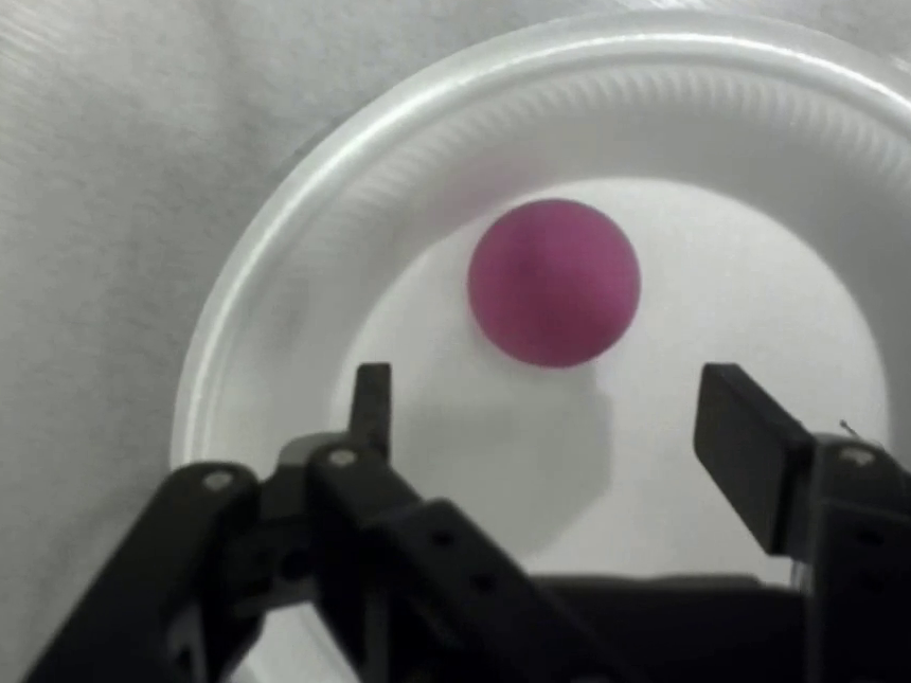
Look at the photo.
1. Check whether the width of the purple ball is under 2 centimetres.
no
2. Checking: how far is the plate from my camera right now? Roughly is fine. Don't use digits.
seventeen centimetres
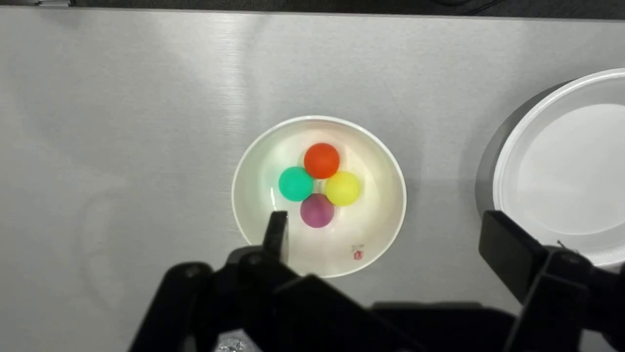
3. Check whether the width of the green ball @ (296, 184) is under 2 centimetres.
no
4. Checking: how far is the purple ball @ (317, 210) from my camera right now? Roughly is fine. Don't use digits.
forty centimetres
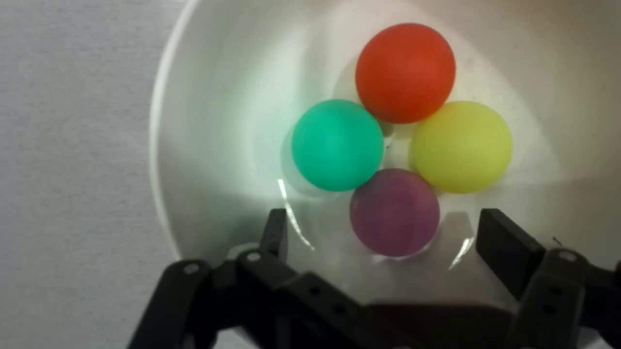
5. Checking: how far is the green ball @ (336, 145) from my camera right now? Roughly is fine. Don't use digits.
fourteen centimetres
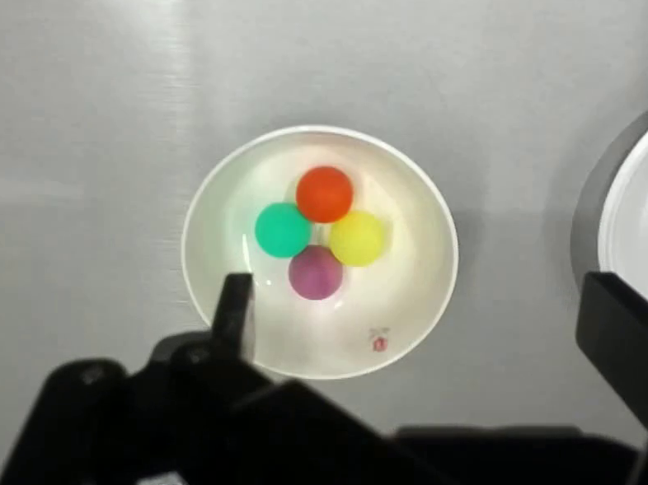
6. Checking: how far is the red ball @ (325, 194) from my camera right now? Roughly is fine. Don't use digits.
forty centimetres
